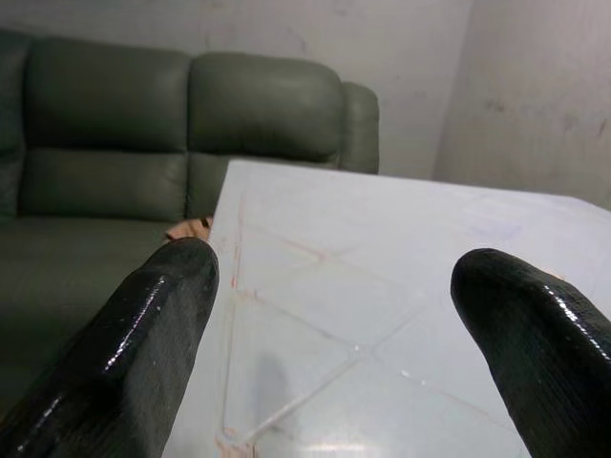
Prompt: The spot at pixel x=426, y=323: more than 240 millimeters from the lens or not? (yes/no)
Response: yes

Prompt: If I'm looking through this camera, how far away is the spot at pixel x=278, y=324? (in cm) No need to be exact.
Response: 31 centimeters

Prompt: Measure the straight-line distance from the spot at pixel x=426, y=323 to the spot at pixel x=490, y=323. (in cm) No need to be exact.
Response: 27 centimeters

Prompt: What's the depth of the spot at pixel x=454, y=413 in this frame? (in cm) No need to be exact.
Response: 25 centimeters

